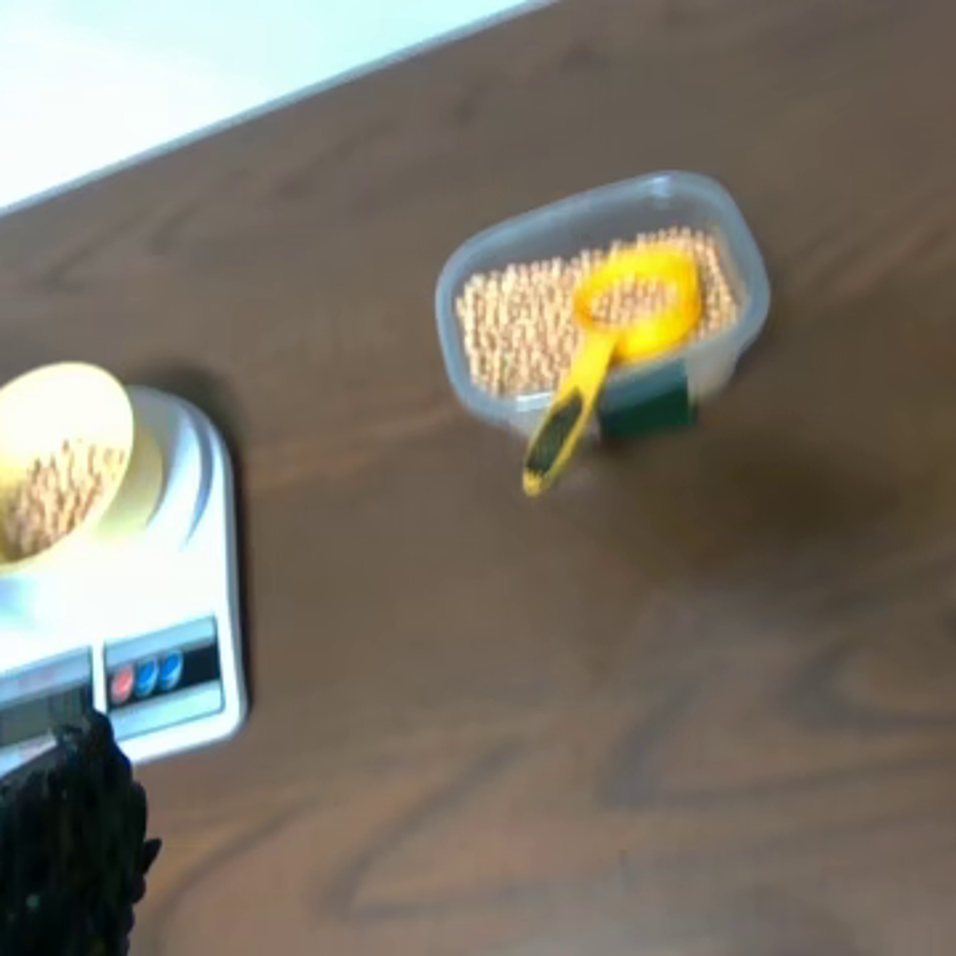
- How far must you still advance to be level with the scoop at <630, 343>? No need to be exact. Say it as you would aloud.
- thirty-three centimetres
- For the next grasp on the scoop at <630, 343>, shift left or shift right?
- right
